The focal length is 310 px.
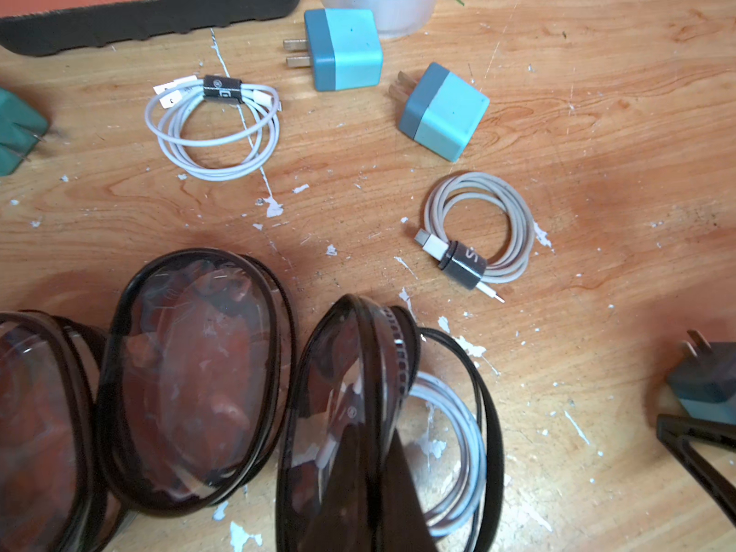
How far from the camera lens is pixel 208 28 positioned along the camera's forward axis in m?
0.214

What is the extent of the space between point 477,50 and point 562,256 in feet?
0.525

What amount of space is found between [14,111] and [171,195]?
0.085 meters

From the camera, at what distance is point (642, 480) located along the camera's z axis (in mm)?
173

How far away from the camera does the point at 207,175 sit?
0.185 m

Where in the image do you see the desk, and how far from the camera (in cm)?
[648, 142], 22.7 cm

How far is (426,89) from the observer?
18.8 centimetres

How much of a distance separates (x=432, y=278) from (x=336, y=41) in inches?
5.89

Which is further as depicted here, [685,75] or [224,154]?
[685,75]

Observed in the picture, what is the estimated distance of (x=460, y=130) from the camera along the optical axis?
0.607 ft

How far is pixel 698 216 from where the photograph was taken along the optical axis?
21.6cm

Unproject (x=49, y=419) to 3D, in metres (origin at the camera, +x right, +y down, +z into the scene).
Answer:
(-0.127, 0.053, 0.129)

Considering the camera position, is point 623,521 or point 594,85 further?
point 594,85

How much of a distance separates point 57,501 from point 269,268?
0.117m

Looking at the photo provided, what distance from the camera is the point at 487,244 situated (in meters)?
0.197

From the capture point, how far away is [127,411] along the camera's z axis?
0.143 metres

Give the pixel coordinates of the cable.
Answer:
[480,224]

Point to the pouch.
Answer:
(336, 383)

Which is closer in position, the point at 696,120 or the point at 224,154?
the point at 224,154

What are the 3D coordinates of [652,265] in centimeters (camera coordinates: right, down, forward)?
(19.3, -0.7, 20.3)
